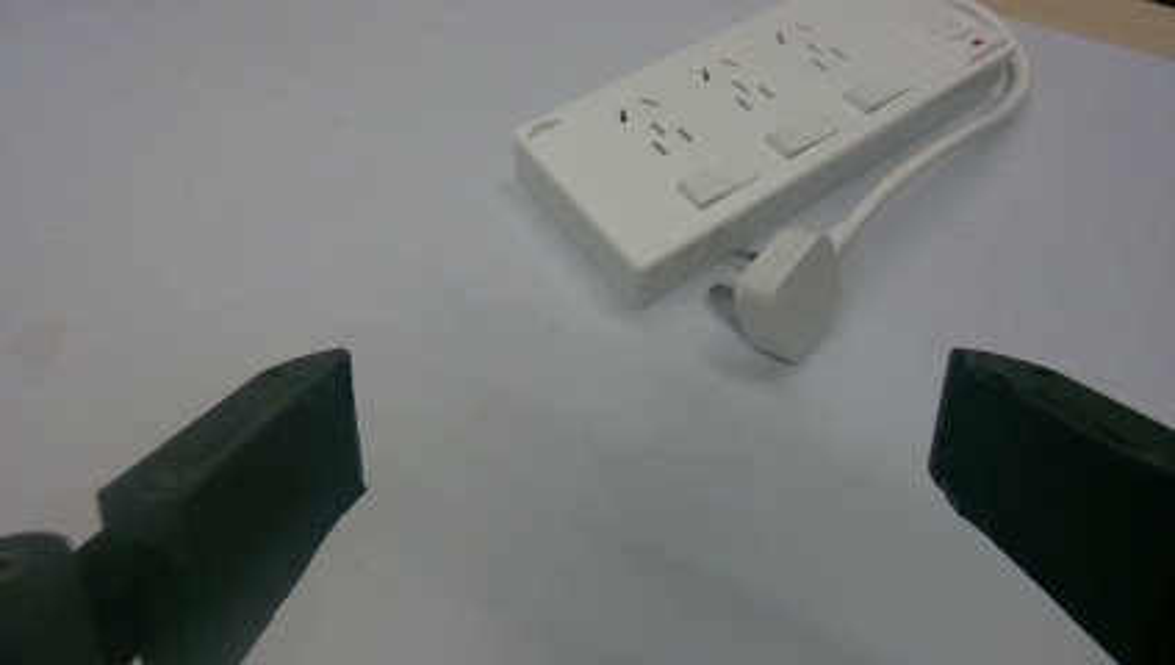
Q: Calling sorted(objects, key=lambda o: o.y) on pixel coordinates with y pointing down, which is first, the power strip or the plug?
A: the power strip
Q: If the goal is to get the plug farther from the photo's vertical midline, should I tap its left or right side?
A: left
